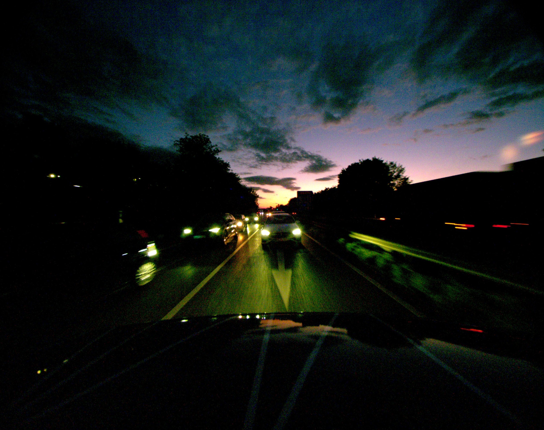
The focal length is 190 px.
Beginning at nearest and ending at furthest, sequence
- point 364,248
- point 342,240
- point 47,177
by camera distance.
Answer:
1. point 364,248
2. point 342,240
3. point 47,177

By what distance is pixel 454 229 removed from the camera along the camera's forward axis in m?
12.5

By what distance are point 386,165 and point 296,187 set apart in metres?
17.2

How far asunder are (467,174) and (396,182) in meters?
22.6

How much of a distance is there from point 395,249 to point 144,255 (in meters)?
5.85

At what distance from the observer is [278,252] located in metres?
7.75

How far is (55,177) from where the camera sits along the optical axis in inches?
994

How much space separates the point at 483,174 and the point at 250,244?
1347 centimetres

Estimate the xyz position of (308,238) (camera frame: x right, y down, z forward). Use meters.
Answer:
(2.13, 1.27, 11.43)

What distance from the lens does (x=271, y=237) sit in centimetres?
800

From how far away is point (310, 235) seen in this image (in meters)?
12.8

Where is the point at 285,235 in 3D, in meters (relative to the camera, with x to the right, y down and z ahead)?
(0.53, 0.80, 8.19)

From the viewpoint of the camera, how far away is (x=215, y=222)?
1147 cm

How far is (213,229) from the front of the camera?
865 centimetres

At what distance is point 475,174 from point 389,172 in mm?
26731

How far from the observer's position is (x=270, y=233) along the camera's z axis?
8.33 meters

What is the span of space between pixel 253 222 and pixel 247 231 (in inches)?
458

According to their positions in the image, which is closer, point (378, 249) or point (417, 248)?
point (417, 248)

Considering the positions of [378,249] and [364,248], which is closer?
[378,249]

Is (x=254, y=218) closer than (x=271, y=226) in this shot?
No

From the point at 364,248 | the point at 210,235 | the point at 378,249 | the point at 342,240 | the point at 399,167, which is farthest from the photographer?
the point at 399,167

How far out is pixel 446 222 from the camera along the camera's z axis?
13.4 meters

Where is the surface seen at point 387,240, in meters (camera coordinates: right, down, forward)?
(3.20, 0.65, 5.33)
